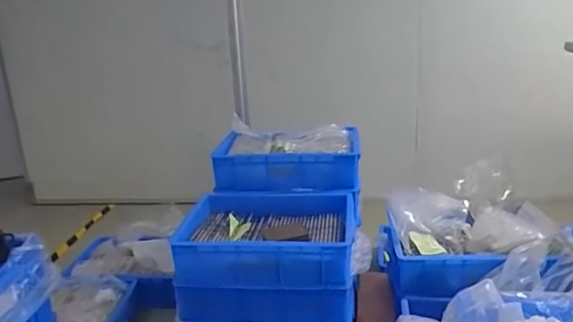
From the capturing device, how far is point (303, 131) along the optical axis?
1.501 metres

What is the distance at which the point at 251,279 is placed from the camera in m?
1.115

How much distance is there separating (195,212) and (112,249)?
0.564m

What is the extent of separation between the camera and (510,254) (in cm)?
108.8

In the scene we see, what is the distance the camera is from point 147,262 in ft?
5.498

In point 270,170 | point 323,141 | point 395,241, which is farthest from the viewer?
point 323,141

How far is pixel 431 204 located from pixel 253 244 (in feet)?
1.577

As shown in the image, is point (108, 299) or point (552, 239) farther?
point (108, 299)

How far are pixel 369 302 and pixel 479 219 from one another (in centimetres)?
38.9

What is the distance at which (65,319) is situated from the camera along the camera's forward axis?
4.628 ft

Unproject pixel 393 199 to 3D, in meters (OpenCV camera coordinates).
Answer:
(0.297, 0.106, 1.369)

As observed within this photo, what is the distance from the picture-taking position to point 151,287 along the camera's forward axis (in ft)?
5.336

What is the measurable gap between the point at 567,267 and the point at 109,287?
4.187ft

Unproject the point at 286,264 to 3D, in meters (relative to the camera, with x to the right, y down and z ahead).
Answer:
(-0.001, 0.226, 1.086)

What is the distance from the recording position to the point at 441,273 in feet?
3.853

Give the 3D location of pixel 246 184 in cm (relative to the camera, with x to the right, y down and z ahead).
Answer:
(-11.4, 6.6, 141.6)

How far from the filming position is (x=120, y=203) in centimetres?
263.7

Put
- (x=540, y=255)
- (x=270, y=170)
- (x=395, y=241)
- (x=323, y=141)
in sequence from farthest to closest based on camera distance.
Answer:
1. (x=323, y=141)
2. (x=270, y=170)
3. (x=395, y=241)
4. (x=540, y=255)

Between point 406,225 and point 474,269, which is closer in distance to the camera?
point 474,269

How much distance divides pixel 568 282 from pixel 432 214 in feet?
1.074

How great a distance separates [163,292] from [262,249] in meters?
0.655

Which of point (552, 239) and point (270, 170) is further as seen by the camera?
point (270, 170)

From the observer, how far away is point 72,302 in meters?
1.444
